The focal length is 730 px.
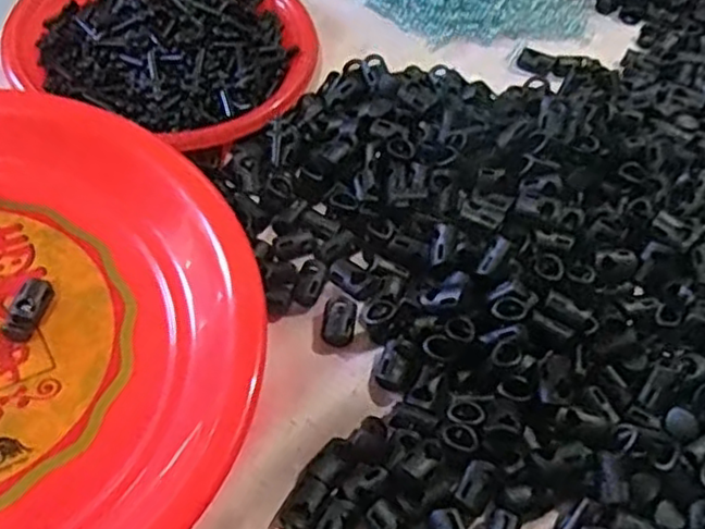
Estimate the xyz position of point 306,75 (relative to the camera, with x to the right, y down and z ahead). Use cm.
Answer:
(-2.6, -10.0, 39.0)

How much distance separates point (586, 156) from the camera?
14.42 inches

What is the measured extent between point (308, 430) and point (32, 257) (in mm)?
148

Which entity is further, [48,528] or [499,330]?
[499,330]

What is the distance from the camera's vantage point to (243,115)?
1.208ft

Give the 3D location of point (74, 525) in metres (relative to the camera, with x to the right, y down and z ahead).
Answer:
(-0.101, 0.095, 0.252)

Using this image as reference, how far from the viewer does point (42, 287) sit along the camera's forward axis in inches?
11.72

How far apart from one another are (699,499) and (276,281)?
18.2 centimetres

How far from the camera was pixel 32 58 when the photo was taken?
0.377 metres

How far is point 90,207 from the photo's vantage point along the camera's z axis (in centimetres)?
33.7

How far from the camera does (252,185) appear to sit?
351mm

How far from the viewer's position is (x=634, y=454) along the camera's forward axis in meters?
0.289

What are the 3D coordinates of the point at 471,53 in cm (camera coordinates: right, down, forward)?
(7.0, -12.6, 45.3)

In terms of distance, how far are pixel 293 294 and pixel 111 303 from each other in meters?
0.080

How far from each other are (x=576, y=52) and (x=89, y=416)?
1.158 ft

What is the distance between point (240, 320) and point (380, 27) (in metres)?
0.237

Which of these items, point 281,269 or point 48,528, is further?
point 281,269

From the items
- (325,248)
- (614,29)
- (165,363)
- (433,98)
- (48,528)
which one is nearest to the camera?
(48,528)

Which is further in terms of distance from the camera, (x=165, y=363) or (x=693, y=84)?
(x=693, y=84)

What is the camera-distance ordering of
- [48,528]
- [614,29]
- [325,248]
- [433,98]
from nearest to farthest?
[48,528] < [325,248] < [433,98] < [614,29]

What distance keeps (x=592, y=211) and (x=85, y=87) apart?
0.259 metres

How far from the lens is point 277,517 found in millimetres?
268

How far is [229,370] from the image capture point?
28.1 cm
